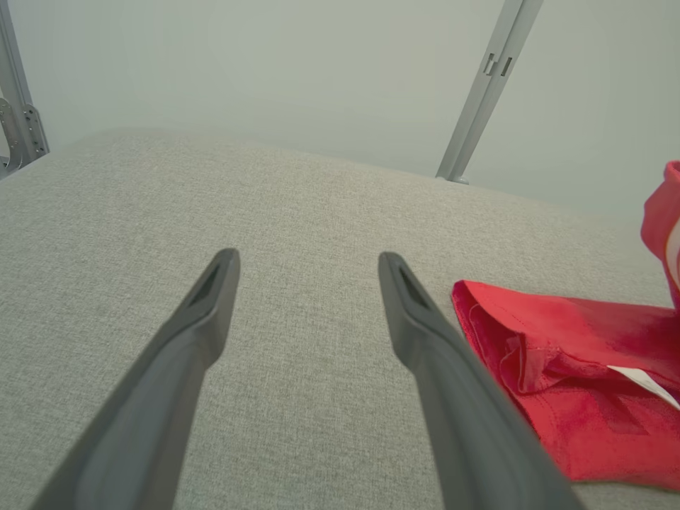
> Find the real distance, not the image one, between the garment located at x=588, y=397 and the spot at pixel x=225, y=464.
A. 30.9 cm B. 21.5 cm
B
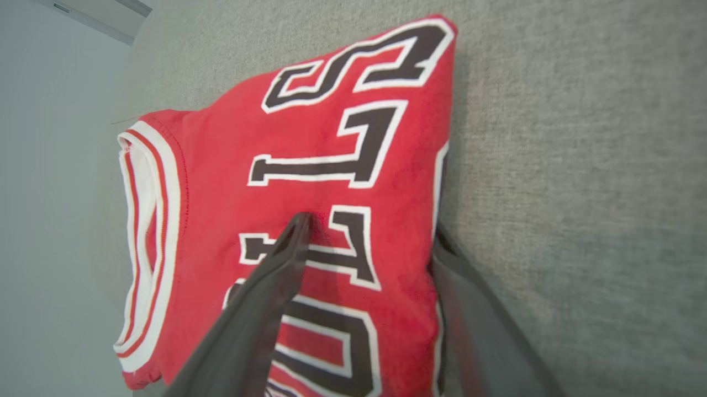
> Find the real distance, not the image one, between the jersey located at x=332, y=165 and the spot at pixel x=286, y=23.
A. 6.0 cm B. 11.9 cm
B
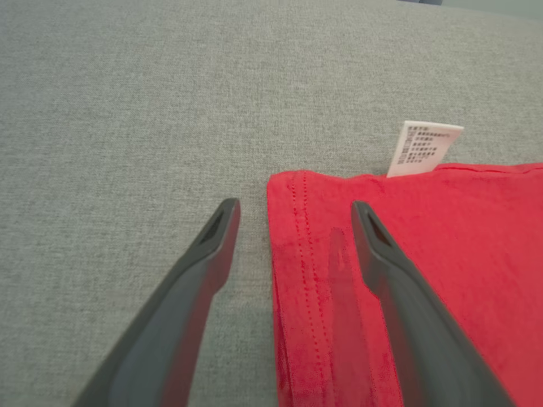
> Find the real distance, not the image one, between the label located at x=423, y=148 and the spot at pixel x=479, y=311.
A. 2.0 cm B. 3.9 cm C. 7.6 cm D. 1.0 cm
C
